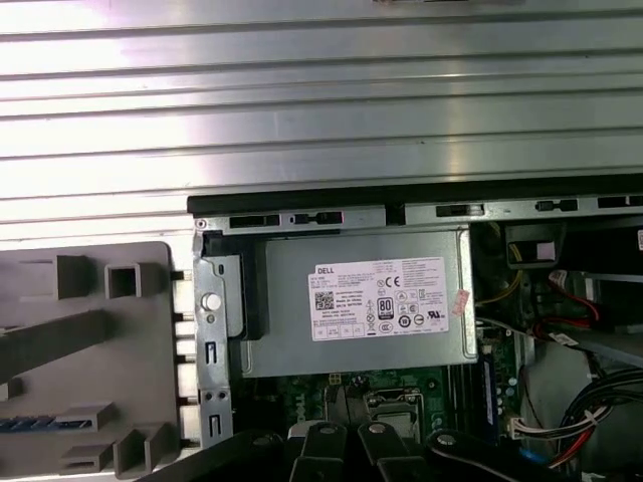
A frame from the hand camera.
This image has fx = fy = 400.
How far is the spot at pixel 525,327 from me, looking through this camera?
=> 36cm
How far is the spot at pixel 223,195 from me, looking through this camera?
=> 21cm
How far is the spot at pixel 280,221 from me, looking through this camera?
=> 22cm
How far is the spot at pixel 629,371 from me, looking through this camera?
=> 30cm
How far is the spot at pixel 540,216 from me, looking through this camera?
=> 22cm
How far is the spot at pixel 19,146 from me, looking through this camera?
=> 38cm
